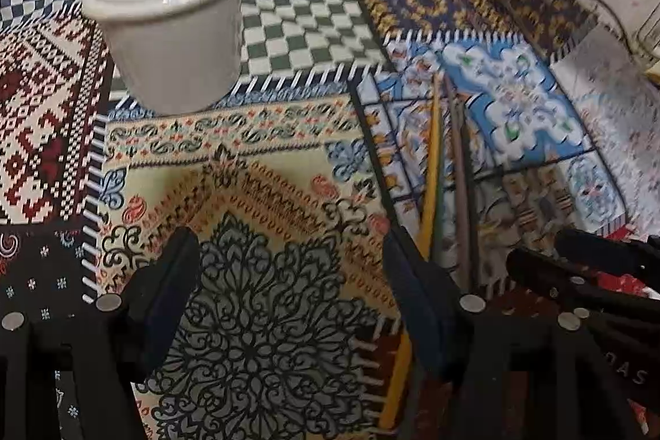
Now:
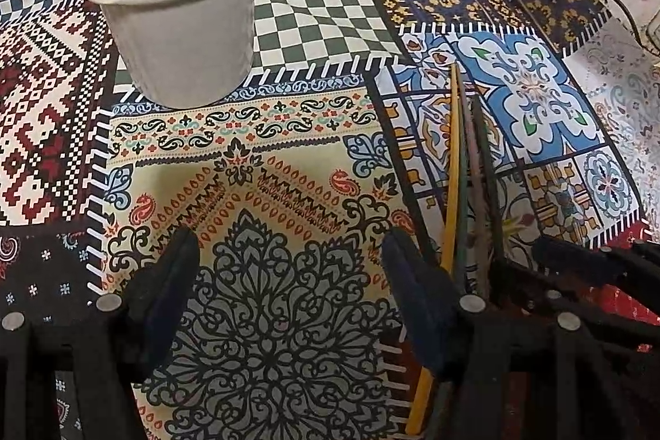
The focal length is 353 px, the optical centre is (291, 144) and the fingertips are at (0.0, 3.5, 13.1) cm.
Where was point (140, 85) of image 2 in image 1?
[133, 92]
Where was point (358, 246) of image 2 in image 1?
[335, 247]
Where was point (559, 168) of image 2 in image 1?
[540, 174]
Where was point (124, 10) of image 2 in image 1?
[117, 24]
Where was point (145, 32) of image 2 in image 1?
[138, 45]
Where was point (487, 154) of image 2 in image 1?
[466, 160]
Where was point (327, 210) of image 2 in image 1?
[306, 212]
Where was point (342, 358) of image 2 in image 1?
[318, 352]
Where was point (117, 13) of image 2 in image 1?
[111, 26]
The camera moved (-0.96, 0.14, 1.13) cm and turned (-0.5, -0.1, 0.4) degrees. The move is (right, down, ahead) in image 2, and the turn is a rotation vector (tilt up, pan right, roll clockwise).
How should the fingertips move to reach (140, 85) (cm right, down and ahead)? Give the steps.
Same point in image 1: (133, 92)
Lens distortion: too large to triangulate
Estimated depth ≈ 19.7 cm
Right of the camera ≈ -9.1 cm
Down from the camera ≈ -3.6 cm
Offset = (right, down, depth) − fingertips = (-9.1, -3.6, 19.7) − (0.0, 3.5, 13.1) = (-9.1, -7.1, 6.6) cm
Between the fingers? no
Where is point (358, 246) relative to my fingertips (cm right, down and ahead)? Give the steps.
Same point in image 1: (335, 247)
Lens distortion: small
Without the rotation = (335, 247) rotated by (0.5, 0.1, -0.4) degrees = (336, 243)
Parallax in x = 336 − 358 = -22 px
Pixels from centre = 336 − 291 = 45 px
Depth = (focal length × move right − pixels from centre × move ahead) / parallax = (353 × (-0.96) − 45 × 1.13) / (-22) = (-338.88 − 50.85) / (-22) = -389.73 / (-22) = 17.7 cm
Right of the camera ≈ 3.5 cm
Down from the camera ≈ 5.4 cm
Offset = (right, down, depth) − fingertips = (3.5, 5.4, 17.7) − (0.0, 3.5, 13.1) = (3.5, 1.9, 4.6) cm
Between the fingers? no
